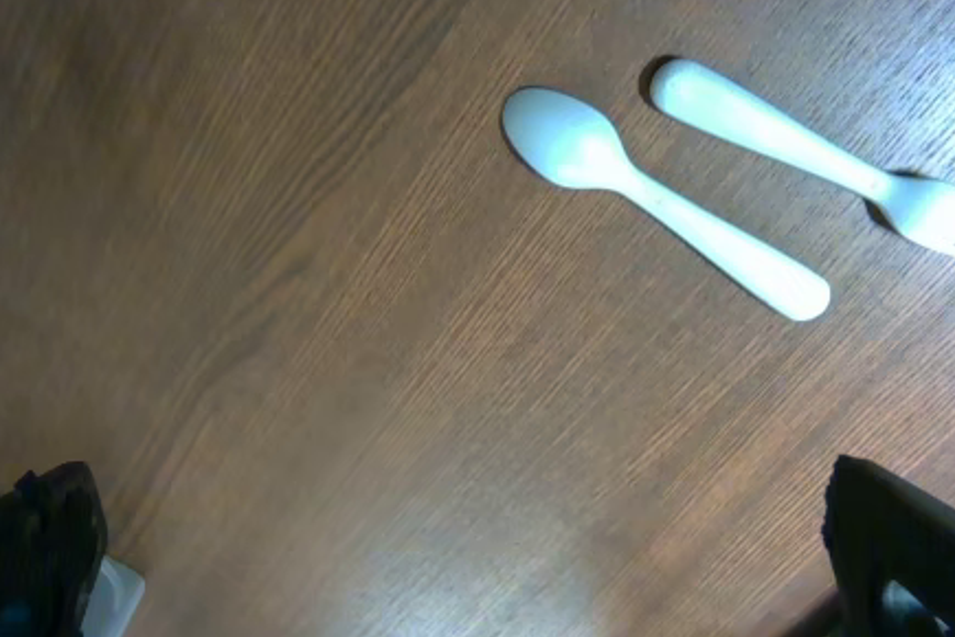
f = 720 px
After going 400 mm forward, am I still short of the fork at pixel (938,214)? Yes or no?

no

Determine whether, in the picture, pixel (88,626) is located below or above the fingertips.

below

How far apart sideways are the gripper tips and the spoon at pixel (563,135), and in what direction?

45 mm to the right

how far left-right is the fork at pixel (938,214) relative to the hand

192 mm to the right

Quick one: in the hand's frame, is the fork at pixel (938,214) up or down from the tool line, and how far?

34 mm down

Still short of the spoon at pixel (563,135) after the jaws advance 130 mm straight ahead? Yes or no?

yes

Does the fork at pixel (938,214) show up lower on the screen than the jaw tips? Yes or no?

no

